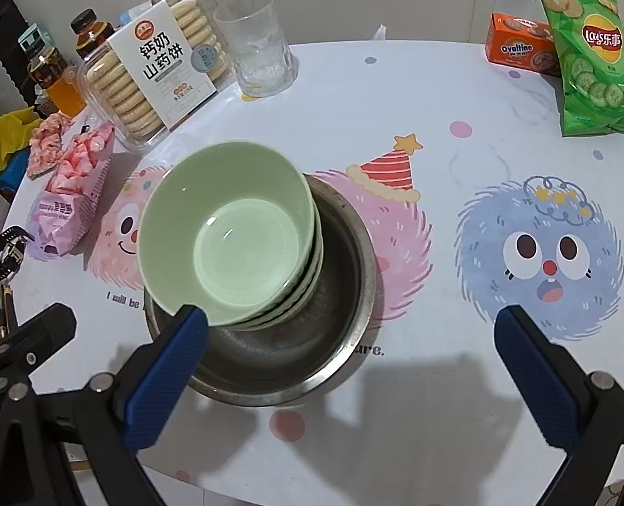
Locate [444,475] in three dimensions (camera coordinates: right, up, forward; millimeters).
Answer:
(97, -181, 215)

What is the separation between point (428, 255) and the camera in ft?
0.927

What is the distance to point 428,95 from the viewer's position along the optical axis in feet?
1.136

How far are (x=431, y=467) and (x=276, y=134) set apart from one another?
36.0 centimetres

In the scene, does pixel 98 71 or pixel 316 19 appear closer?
pixel 98 71

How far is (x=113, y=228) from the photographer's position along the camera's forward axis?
1.195ft

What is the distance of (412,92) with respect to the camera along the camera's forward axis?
35.2 cm

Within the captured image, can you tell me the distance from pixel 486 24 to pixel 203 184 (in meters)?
1.067

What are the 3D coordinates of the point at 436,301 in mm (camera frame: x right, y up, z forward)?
(101, -42, 267)

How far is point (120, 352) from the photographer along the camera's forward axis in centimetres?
30.5

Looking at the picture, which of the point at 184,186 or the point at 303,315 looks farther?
the point at 303,315

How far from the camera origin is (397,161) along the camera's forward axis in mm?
321

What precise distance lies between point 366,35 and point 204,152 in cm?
98.9

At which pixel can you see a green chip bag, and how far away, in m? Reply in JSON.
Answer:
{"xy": [595, 63], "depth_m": 0.228}

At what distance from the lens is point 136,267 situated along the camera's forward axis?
0.337 meters

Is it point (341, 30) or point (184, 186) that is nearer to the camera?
point (184, 186)

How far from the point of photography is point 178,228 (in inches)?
9.10

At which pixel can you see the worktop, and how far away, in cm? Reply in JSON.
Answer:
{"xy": [420, 124], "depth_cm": 33.3}

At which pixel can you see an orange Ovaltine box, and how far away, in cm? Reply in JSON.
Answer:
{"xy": [517, 46], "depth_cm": 30.9}

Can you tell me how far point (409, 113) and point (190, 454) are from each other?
411mm
